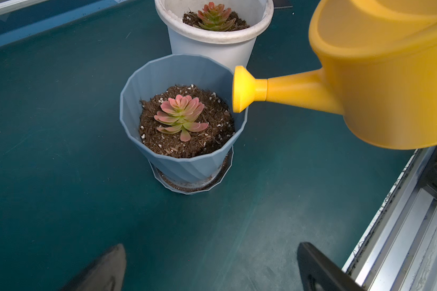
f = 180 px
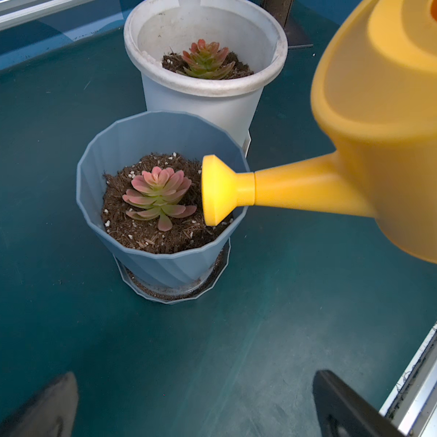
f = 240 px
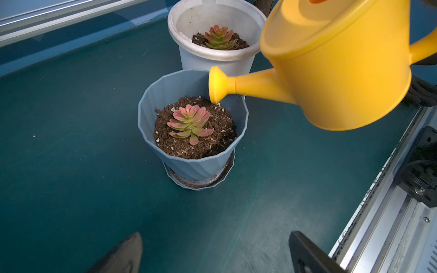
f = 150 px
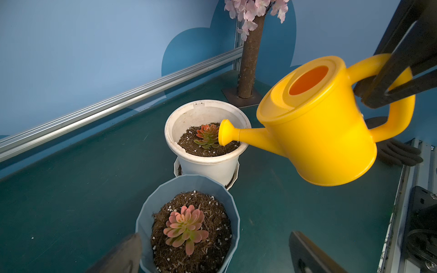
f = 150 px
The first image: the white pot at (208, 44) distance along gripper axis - 7.5 inches
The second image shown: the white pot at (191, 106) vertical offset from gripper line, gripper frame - up: 3.3 inches
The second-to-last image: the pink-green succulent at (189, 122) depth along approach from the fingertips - 5.5 inches
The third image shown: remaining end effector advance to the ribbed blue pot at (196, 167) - 3.5 inches
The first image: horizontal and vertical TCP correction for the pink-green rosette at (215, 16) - right: 0.2 inches, up: 5.0 inches
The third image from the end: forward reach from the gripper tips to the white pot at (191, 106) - 7.7 inches
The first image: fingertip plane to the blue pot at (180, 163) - 3.1 inches
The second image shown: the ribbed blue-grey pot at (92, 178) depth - 8.2 inches
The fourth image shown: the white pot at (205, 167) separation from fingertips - 6.6 inches
